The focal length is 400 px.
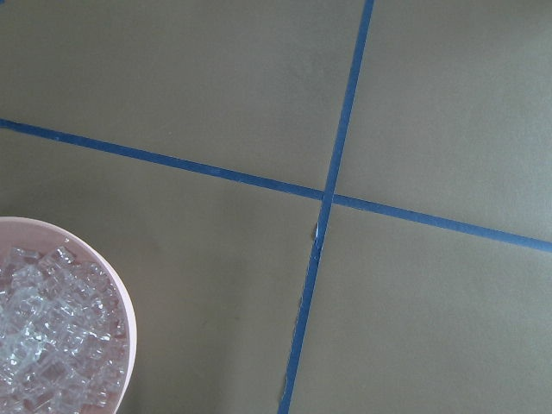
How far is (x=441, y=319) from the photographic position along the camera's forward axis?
0.403 metres

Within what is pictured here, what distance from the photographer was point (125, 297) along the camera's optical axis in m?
0.325

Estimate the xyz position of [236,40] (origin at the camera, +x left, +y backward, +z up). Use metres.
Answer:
(0.044, -0.445, 0.184)

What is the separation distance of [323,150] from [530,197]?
9.04 inches

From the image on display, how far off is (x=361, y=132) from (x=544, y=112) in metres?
0.209

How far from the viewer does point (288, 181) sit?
0.421 meters

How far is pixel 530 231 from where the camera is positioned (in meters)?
0.421

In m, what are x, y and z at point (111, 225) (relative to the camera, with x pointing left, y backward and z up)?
(0.168, -0.407, -0.020)

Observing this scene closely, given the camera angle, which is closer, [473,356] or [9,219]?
[9,219]

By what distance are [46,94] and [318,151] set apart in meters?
0.299

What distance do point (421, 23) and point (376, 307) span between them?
32.4 cm

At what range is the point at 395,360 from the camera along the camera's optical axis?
0.395 m

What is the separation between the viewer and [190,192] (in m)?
0.415

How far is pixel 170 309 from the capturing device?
0.395 m

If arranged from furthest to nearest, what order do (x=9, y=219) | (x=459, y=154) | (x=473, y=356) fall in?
1. (x=459, y=154)
2. (x=473, y=356)
3. (x=9, y=219)

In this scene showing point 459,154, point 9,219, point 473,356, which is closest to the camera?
point 9,219

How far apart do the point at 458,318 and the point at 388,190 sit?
0.486 feet

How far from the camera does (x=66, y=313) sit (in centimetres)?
34.9

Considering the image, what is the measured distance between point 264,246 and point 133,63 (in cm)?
24.7

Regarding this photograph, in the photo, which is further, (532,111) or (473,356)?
(532,111)

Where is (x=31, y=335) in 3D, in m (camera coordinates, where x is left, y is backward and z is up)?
(0.211, -0.341, -0.112)

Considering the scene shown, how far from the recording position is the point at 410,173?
0.427 meters

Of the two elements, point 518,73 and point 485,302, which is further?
point 518,73
